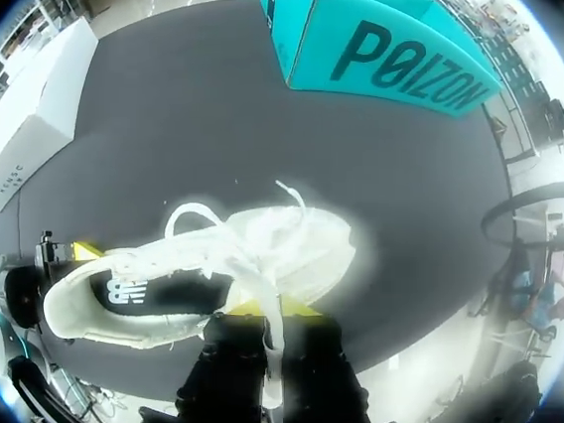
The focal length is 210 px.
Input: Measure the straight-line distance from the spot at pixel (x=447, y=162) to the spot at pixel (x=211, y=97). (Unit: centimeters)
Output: Estimated: 39.1 centimeters.
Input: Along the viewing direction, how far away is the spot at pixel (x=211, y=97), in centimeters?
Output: Its depth is about 22.5 centimeters.
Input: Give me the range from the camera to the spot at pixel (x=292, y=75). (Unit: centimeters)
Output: Its depth is about 21.7 centimeters.
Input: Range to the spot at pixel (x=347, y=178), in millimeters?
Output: I'd say 241 millimeters.
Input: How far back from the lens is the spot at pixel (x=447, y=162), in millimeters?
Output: It's roughly 280 millimeters from the lens.
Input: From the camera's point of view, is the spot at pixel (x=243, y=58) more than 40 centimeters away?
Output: no
